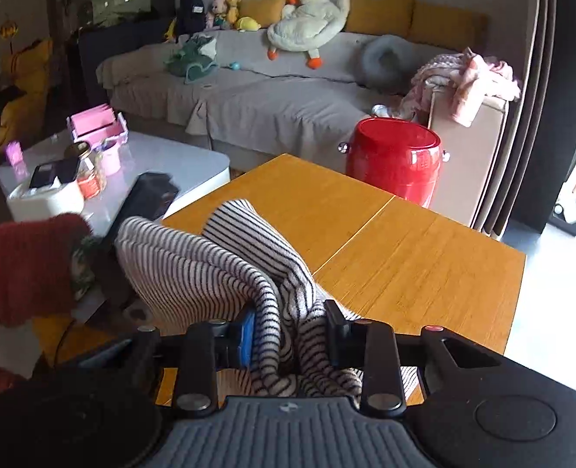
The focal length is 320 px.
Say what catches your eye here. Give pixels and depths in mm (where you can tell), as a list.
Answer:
- sweater (215, 266): 146 mm
- red sleeve (3, 271)
- red stool (393, 158): 729 mm

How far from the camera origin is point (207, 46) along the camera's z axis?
2.01 meters

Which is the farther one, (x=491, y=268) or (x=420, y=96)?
(x=420, y=96)

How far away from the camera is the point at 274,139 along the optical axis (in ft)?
4.41

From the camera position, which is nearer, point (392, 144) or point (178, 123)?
point (392, 144)

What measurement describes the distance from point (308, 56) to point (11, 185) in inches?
64.97

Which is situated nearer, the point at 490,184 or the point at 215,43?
the point at 490,184

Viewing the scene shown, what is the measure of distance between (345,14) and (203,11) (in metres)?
1.30

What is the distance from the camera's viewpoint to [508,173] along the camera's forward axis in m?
0.98

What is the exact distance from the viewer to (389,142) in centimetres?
73.5

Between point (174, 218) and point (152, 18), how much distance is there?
9.386 feet

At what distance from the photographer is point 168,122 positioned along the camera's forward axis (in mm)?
1768

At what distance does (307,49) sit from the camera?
5.322 feet

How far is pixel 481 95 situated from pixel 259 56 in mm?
1537

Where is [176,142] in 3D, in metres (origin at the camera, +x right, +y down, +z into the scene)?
(-0.406, -0.331, 1.098)

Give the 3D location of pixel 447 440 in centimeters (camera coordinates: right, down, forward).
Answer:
(2.9, 3.7, 4.5)

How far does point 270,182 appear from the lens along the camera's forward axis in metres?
0.62

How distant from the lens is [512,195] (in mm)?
1040
